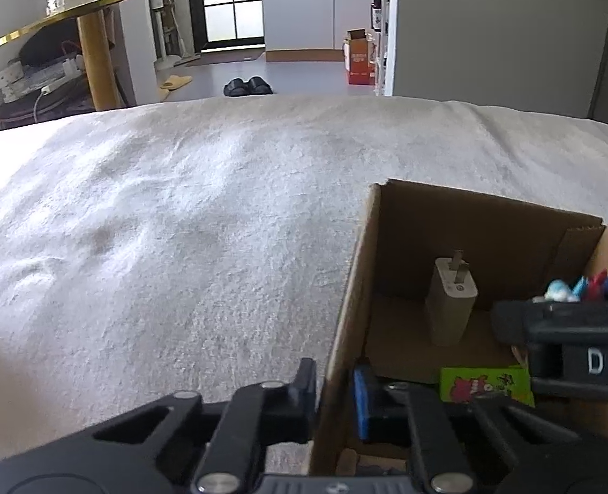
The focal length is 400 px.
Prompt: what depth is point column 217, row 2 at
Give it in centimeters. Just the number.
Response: 269.3

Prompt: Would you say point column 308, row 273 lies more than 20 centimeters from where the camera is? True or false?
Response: true

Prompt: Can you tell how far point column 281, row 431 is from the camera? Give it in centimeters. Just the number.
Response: 9.3

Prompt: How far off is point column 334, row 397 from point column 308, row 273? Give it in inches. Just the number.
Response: 6.9

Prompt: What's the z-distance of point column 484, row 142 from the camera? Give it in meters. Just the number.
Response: 0.505

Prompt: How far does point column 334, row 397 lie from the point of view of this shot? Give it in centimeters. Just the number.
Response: 13.5

